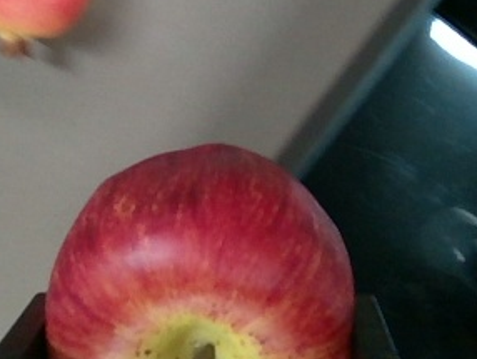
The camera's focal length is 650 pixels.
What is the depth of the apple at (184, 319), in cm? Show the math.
Real size ≈ 6.6 cm
Edges: (47, 337), (353, 299)
Size in the image = sqrt((353 - 47)^2 + (337 - 299)^2) = 308 px
Distance from the camera = focal length * real size / size in the image = 650 * 6.6 / 308 = 13.9 cm
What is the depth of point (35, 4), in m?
0.321
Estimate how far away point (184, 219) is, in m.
0.133
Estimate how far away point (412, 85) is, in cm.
38.7
